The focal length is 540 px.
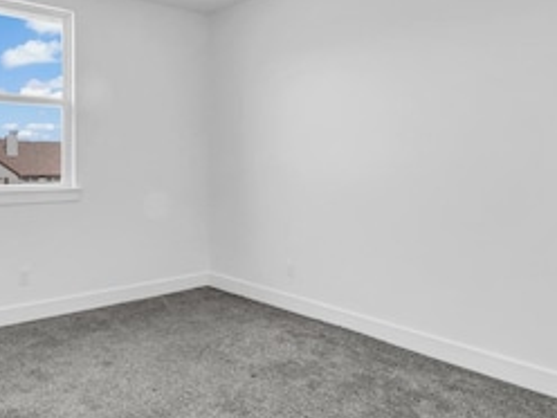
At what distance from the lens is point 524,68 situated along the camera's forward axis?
290 cm

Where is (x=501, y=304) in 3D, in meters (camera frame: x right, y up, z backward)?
(1.21, -0.51, -3.07)

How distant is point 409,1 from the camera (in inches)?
134

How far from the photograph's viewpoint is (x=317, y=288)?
13.6ft

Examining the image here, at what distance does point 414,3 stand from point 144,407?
2811 mm

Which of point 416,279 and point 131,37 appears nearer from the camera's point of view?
point 416,279

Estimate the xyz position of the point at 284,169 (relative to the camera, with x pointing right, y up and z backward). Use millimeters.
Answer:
(27, 327, -4355)

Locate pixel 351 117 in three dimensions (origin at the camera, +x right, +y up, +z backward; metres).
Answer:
(0.50, 0.65, -3.81)

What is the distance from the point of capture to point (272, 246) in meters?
4.51

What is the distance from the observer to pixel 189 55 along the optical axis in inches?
193

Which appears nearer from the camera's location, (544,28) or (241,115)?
(544,28)

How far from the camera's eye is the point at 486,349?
10.4 feet

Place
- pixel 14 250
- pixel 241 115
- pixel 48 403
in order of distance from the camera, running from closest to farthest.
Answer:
pixel 48 403 → pixel 14 250 → pixel 241 115

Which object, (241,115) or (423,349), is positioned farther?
(241,115)

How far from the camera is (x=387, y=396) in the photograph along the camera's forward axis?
2854 millimetres

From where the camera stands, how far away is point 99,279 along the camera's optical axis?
4.44 metres

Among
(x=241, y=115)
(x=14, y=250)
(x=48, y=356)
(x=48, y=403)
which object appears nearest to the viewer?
(x=48, y=403)

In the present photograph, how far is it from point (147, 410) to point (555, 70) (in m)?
2.65

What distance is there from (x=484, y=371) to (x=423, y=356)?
1.25 ft

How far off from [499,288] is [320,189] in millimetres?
1477

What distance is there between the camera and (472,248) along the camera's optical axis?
3.18 meters

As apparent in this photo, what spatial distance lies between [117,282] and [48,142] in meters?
1.29

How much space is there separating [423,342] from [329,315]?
804mm
